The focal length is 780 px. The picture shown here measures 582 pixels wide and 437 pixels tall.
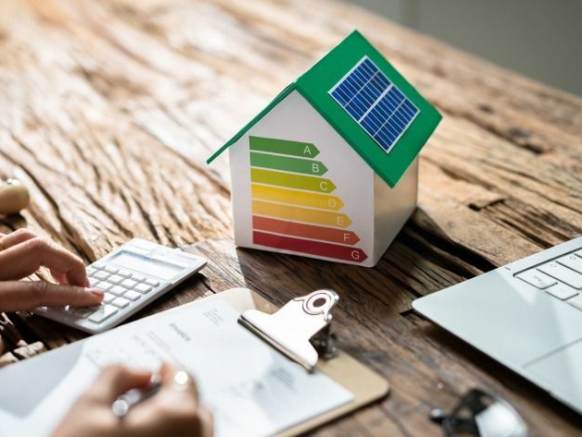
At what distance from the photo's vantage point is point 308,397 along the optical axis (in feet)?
2.20

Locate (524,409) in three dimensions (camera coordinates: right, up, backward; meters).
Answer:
(0.20, -0.16, -0.67)

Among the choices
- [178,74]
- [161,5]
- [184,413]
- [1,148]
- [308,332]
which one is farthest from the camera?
[161,5]

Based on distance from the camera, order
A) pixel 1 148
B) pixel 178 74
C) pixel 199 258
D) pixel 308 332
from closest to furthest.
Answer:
pixel 308 332
pixel 199 258
pixel 1 148
pixel 178 74

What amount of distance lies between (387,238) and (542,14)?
1512 mm

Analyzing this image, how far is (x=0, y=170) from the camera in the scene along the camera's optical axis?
1.21 m

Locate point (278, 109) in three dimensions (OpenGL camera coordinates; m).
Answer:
(-0.01, 0.12, -0.87)

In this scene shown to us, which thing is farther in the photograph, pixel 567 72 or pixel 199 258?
pixel 567 72

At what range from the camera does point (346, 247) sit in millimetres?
909

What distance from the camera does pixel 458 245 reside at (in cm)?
97

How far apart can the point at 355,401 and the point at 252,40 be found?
1.34 m

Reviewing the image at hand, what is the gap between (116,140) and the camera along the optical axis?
1322 millimetres

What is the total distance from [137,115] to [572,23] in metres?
1.31

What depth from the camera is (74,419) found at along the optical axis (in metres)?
0.59

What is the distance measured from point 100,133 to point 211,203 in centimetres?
36

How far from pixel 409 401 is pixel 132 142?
79 centimetres

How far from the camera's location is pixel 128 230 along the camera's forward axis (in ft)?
3.39

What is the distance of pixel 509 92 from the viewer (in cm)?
155

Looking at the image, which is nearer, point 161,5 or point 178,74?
point 178,74

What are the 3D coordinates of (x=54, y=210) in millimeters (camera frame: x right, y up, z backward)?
(-333, 12, -1090)

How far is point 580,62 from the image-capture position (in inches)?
85.2

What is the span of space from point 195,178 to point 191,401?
62 cm

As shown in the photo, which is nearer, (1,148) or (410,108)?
(410,108)
